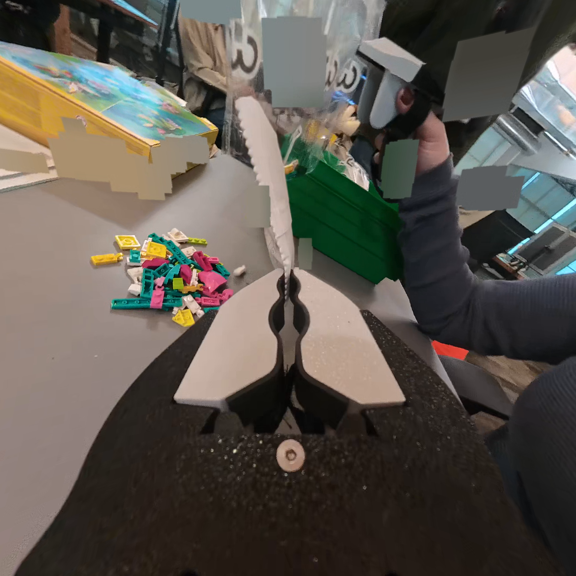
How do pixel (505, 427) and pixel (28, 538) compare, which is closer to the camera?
pixel (28, 538)
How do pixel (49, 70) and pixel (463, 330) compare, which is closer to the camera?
pixel (49, 70)
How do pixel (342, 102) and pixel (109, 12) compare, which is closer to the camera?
pixel (342, 102)
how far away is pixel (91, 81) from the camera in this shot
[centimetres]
30.9
